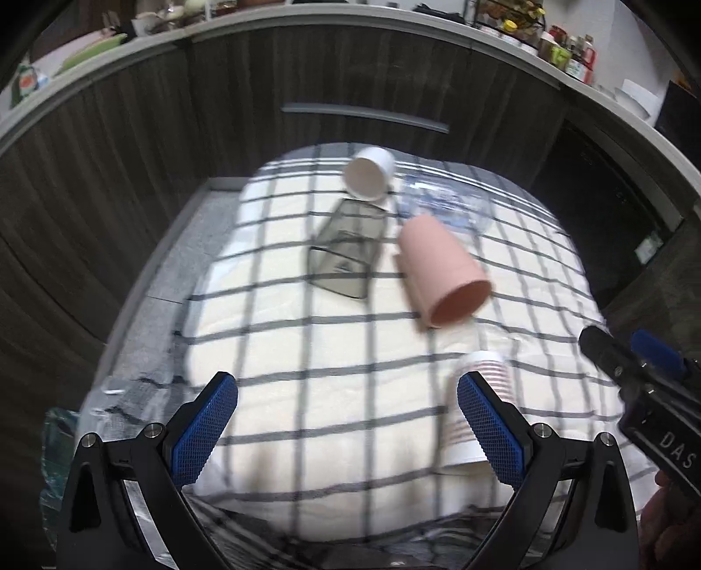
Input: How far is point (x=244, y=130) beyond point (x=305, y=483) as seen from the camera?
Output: Along the optical axis, point (x=244, y=130) is offset behind point (x=305, y=483) by 26.8 in.
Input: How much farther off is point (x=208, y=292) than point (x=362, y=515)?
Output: Subtracting the depth of point (x=362, y=515) from that of point (x=208, y=292) gives 4.1 in.
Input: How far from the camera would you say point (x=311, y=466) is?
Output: From the viewpoint of this photo, point (x=311, y=466) is 7.3 in away.
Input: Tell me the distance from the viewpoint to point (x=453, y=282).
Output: Judging by eye, point (x=453, y=282) is 8.6 in from the camera.
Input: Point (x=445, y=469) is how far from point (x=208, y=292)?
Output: Measured point to point, point (x=208, y=292) and point (x=445, y=469) are 11.7 in apart.
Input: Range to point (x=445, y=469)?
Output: Relative to the camera, point (x=445, y=469) sits at a depth of 7.4 in.
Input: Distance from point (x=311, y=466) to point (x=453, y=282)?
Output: Measured in 3D, the distance from point (x=453, y=282) to point (x=311, y=466) is 7.7 in.
